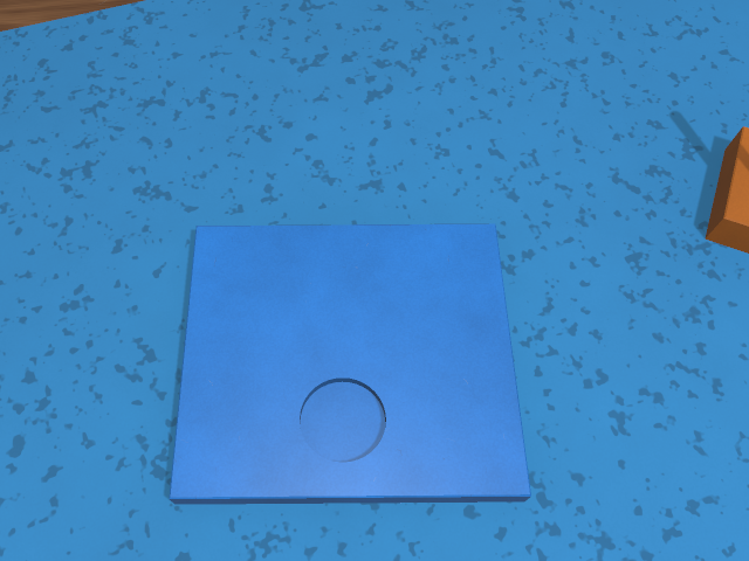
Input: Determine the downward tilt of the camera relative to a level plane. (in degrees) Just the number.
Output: 62
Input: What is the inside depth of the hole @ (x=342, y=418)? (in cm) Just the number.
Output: 0.4
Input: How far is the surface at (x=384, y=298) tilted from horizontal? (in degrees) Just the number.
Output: 0
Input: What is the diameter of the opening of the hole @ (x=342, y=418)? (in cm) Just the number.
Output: 2.9
